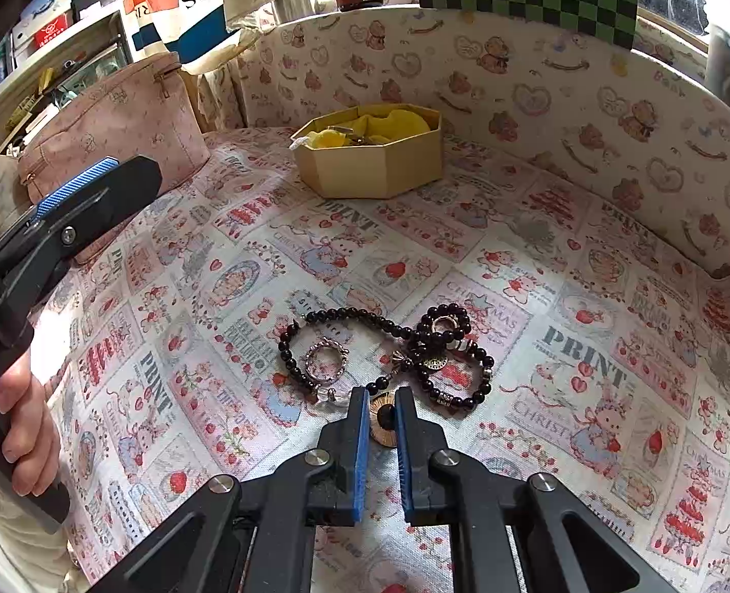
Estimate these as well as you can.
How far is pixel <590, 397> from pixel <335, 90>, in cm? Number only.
42.3
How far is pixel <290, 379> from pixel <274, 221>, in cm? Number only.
12.1
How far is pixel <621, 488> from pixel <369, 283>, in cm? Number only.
17.2
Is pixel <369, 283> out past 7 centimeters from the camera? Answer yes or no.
yes
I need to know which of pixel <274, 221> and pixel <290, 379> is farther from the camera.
pixel <274, 221>
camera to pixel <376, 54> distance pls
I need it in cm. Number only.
27.2
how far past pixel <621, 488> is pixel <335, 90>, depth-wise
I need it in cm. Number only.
26.4
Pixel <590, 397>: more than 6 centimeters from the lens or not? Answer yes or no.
yes
